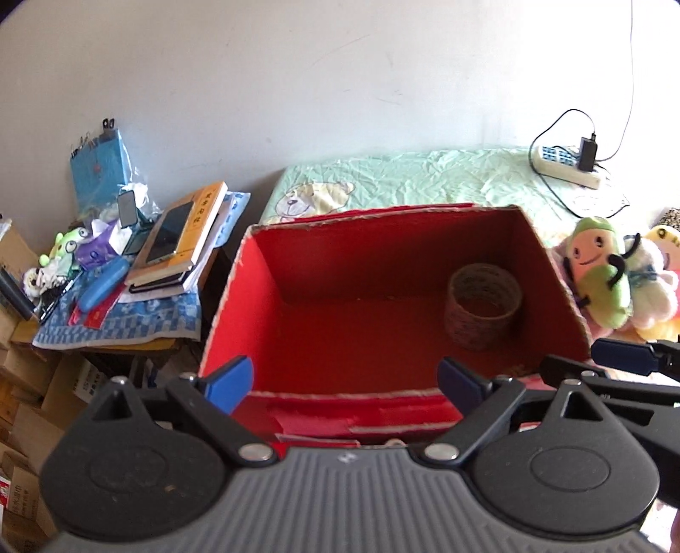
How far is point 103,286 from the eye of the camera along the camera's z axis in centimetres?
50.4

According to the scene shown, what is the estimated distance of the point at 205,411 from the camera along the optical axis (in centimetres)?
7.5

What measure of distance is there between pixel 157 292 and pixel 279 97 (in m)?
0.468

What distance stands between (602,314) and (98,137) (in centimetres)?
107.2

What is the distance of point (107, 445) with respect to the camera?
0.047 meters

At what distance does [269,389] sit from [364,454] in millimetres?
299

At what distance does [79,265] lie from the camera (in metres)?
0.605

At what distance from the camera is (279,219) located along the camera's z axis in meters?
0.554

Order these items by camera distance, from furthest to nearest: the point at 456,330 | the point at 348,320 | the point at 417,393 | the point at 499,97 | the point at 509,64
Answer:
the point at 499,97
the point at 509,64
the point at 348,320
the point at 456,330
the point at 417,393

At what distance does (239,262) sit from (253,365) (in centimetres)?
10.3

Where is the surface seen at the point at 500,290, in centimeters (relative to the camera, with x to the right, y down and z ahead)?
(17.6, 1.0, 34.1)

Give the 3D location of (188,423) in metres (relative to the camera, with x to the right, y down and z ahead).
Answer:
(-0.044, 0.038, 0.071)

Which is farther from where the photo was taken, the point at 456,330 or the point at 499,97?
the point at 499,97

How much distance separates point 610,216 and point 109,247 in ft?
3.503

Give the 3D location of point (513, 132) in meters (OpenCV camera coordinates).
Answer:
(0.384, -0.351, 0.609)

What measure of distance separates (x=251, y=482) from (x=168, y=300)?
50.9 cm

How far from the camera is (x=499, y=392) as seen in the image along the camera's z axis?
82mm

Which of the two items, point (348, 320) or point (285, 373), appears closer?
point (285, 373)

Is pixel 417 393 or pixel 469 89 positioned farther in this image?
pixel 469 89

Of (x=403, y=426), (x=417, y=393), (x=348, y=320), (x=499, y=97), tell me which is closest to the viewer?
(x=417, y=393)

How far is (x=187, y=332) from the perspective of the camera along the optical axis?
0.425m

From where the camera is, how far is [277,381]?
33.9cm

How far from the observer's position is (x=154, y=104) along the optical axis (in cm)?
56.4
